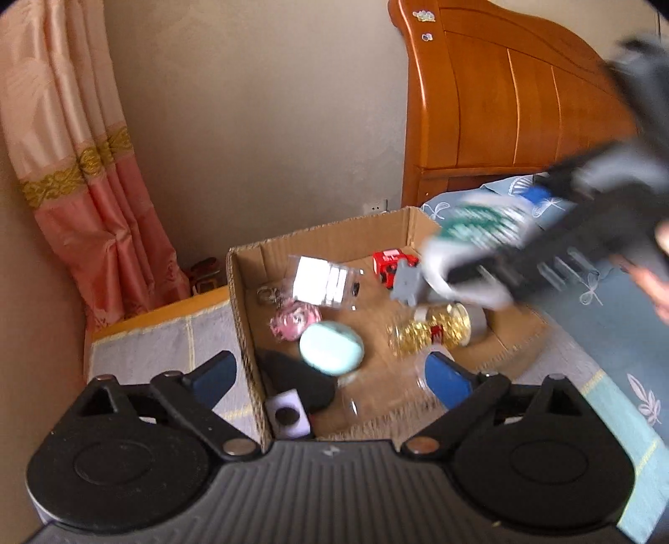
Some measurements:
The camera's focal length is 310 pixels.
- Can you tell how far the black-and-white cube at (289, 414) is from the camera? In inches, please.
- 8.0 in from the camera.
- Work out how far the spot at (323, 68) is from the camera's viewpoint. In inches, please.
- About 27.3 in.
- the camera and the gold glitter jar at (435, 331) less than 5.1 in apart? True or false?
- False.
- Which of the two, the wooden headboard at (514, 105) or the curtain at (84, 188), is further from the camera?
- Farther: the wooden headboard
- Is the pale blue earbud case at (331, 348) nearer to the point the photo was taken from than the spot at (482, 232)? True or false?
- False.
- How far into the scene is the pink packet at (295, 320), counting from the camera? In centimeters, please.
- It's about 30.3 cm away.
